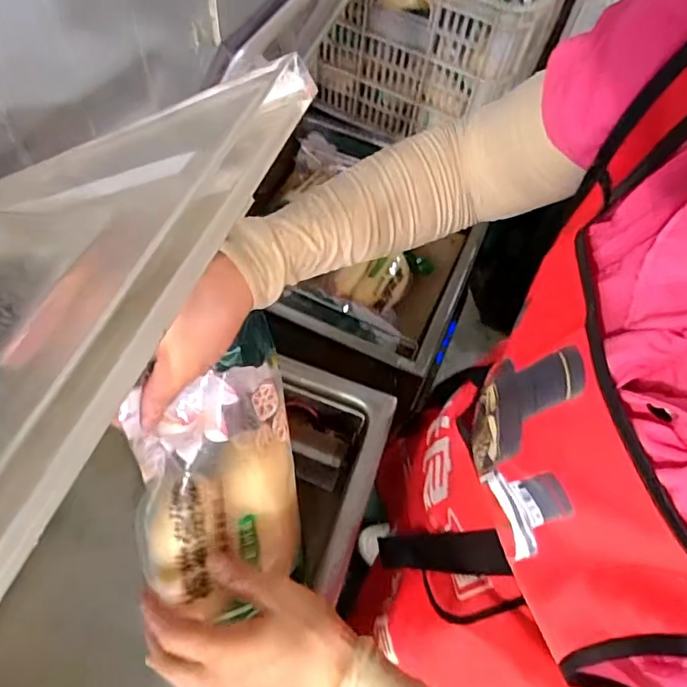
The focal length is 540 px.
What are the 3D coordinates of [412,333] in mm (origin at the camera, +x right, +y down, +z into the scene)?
(110, -18, 864)

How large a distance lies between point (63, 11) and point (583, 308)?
2.303 feet

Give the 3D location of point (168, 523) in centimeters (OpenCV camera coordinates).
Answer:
(-12.5, 12.7, 38.7)

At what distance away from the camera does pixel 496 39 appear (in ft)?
2.589

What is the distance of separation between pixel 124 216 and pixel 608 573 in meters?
0.273

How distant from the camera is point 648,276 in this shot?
208mm

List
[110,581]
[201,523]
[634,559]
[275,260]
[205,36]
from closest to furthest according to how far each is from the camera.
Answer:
[634,559], [275,260], [201,523], [110,581], [205,36]

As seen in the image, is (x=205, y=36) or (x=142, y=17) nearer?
(x=142, y=17)

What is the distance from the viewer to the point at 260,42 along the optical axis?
1.550ft

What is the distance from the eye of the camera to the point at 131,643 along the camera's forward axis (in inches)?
18.35

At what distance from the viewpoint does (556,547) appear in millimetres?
286

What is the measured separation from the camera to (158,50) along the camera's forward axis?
0.740 m

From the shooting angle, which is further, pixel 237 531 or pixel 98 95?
pixel 98 95

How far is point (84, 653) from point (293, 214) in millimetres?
398

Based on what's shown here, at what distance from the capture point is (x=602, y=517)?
0.816 feet

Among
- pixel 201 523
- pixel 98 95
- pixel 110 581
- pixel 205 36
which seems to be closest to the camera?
pixel 201 523

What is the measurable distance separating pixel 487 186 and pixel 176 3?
0.622 m

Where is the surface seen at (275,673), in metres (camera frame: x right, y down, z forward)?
(-0.042, 0.198, 0.337)

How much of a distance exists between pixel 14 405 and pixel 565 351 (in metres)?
0.236

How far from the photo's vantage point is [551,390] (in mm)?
268

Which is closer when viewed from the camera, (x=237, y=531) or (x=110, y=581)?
(x=237, y=531)

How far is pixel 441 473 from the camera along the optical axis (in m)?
0.478

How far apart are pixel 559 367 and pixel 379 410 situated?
255 mm
